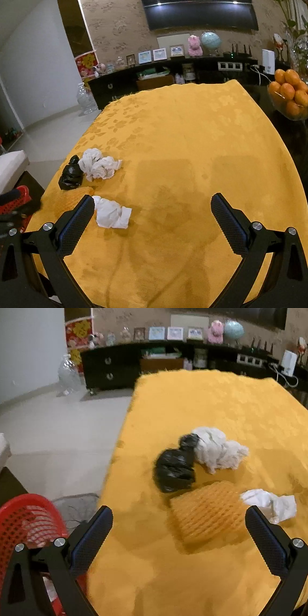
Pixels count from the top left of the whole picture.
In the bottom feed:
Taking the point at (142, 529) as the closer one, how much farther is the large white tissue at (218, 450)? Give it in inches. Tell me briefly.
Estimated 1.1 in.
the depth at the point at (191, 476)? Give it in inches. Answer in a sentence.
I'd estimate 7.6 in.
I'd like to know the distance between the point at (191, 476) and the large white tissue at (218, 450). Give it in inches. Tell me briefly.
~1.9 in
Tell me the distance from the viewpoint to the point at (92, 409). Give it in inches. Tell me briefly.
About 47.2 in.
